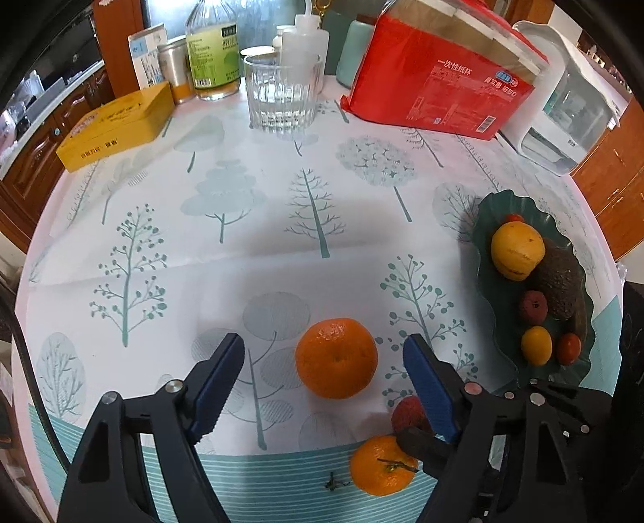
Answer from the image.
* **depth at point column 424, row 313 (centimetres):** 17.3
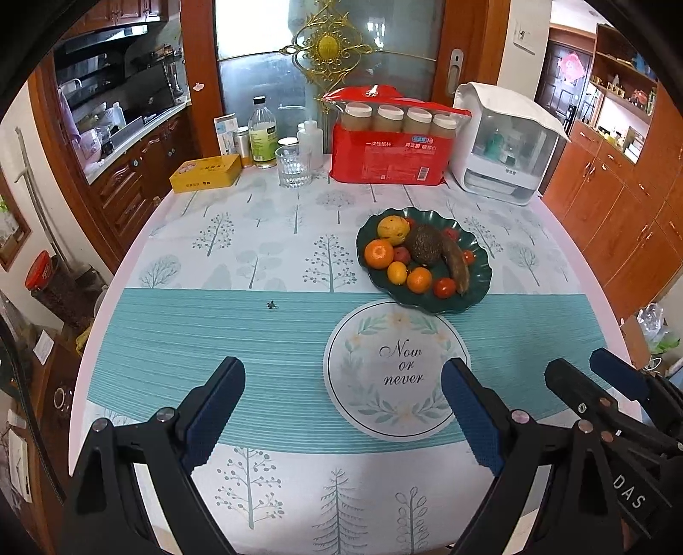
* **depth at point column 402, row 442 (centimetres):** 26.8
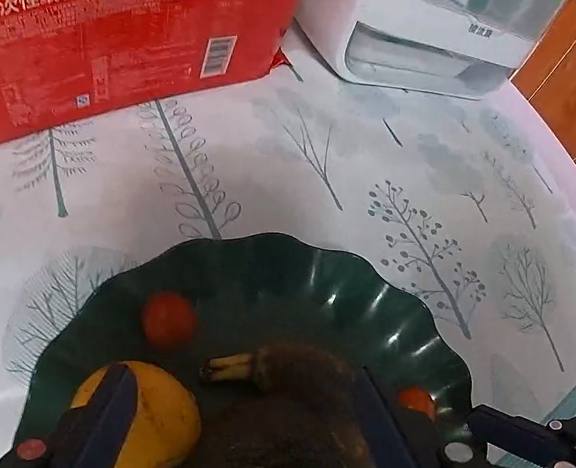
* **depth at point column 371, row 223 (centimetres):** 27.4
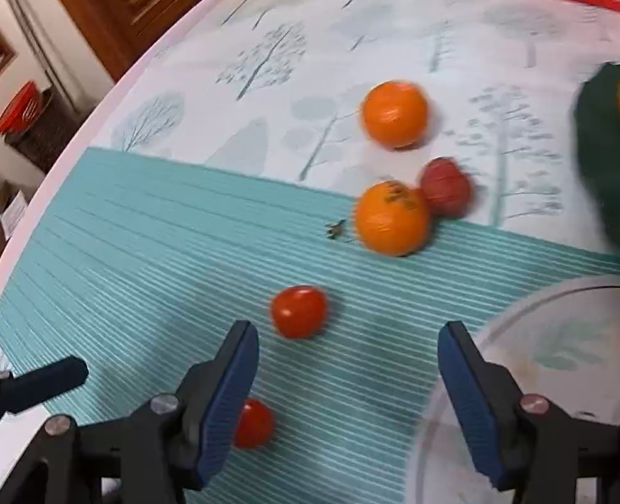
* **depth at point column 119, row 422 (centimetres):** 7.8
